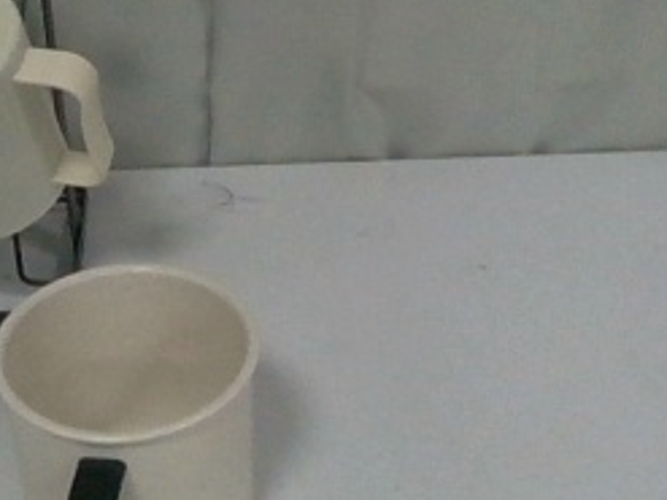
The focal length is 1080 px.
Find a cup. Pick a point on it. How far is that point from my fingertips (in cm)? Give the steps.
Where the fingertips would meet: at (290, 411), depth ~ 10.0 cm
Cup: at (125, 360), depth ~ 44.0 cm
Forward = object depth - fingertip depth = 44.0 - 10.0 = 34.0 cm
Right of the fingertips ~ -4.1 cm
Down from the fingertips ~ 5.5 cm
Distance = sqrt(forward**2 + right**2 + down**2) = sqrt(34.0**2 + (-4.1)**2 + 5.5**2) = 34.7 cm
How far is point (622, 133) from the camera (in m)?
0.630
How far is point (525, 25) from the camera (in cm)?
57.8
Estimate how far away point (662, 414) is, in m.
0.458
